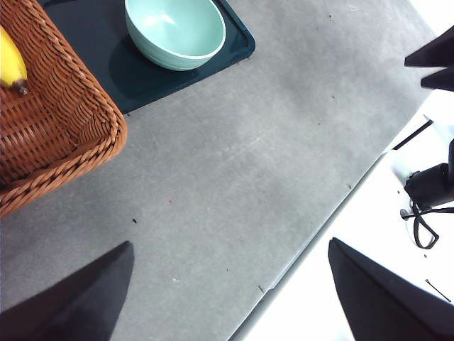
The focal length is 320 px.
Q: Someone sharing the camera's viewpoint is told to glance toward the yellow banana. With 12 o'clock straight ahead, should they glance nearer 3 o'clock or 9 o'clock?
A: 9 o'clock
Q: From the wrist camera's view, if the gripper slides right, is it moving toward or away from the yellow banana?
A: away from
